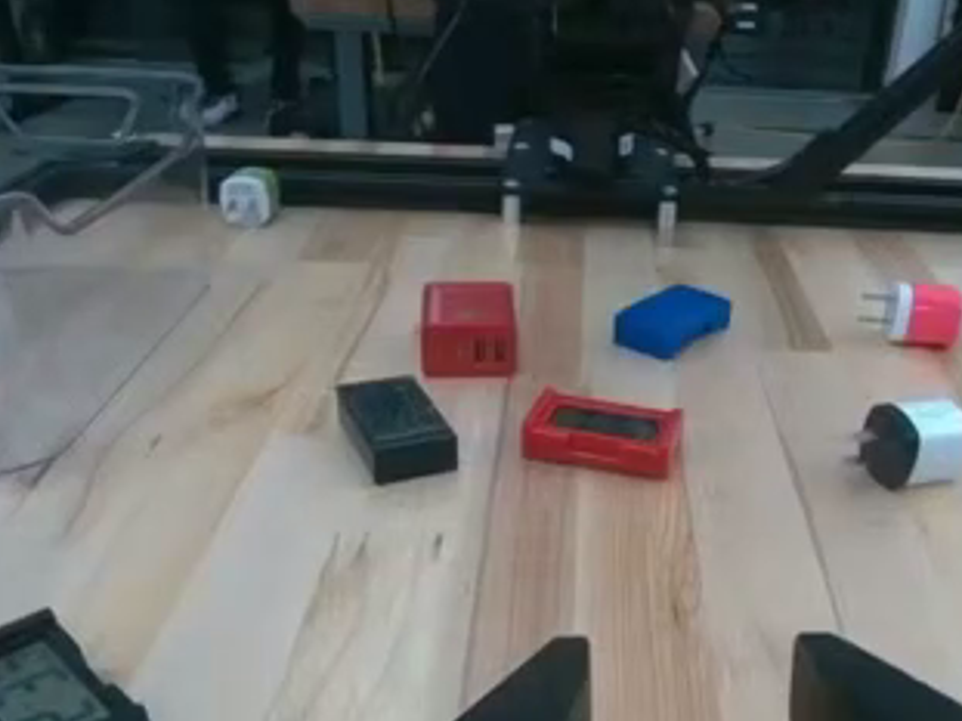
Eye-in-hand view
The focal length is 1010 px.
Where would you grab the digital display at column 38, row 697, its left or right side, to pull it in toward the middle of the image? Right
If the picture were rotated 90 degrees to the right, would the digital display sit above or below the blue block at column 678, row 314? Above
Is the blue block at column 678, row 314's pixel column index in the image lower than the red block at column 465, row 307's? No
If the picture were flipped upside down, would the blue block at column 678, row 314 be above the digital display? No
